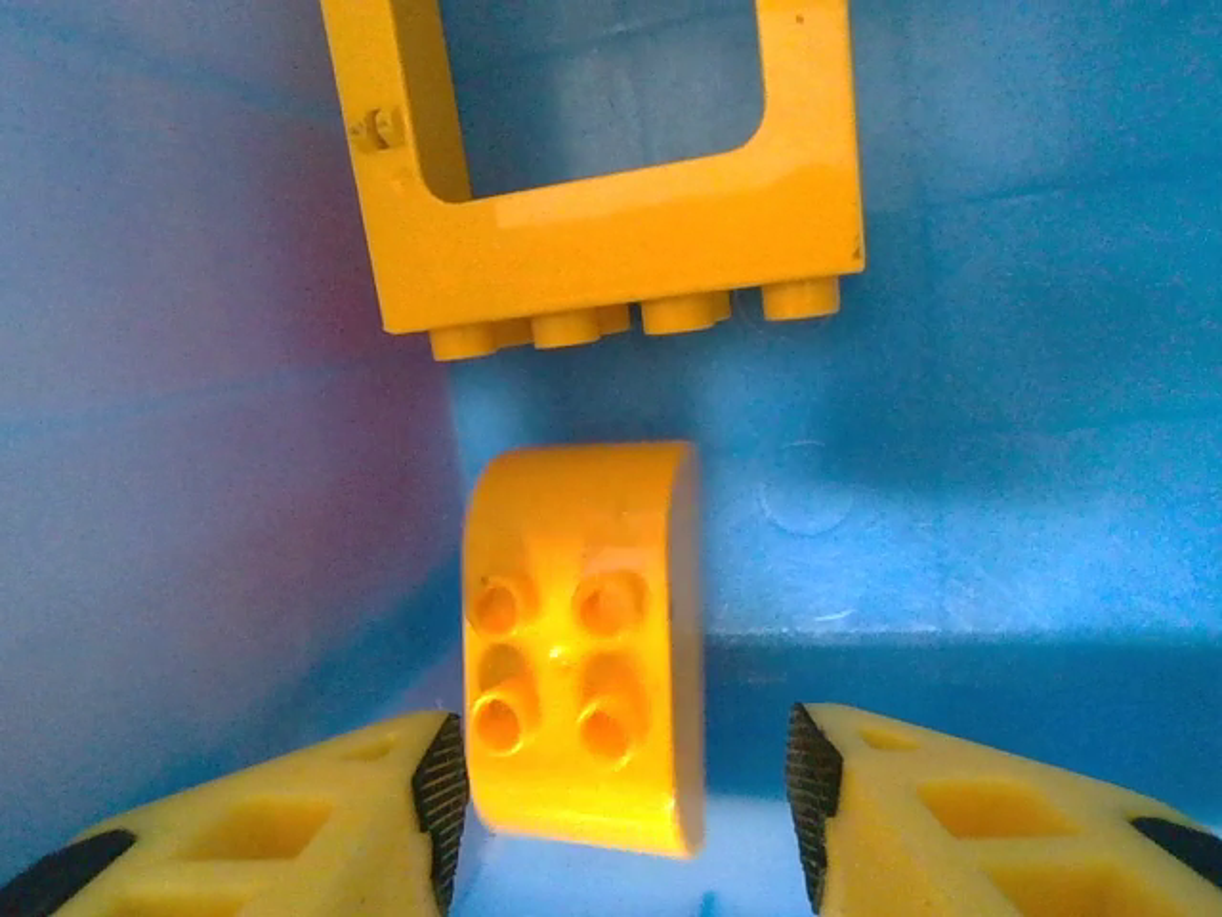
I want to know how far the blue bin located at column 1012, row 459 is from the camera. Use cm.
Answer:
11.5
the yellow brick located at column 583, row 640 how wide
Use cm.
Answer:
3.9
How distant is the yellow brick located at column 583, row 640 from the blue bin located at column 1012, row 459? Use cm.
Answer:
7.2
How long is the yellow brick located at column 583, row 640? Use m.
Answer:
0.062
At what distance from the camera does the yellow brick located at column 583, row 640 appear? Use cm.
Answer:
11.2
